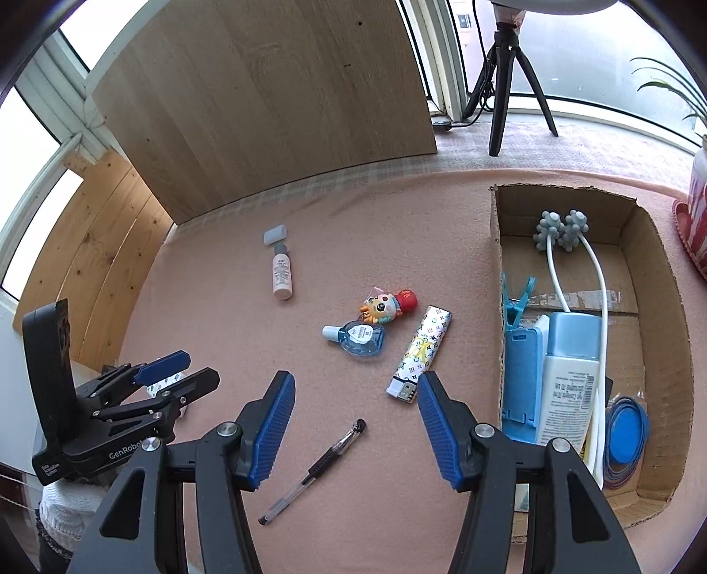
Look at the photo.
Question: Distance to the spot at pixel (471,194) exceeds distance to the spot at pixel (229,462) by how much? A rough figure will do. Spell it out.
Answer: twenty-one centimetres

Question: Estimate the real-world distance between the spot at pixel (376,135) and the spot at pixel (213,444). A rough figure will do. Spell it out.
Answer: thirty-eight centimetres

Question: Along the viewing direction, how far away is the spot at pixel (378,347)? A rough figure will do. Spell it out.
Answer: twenty-two centimetres

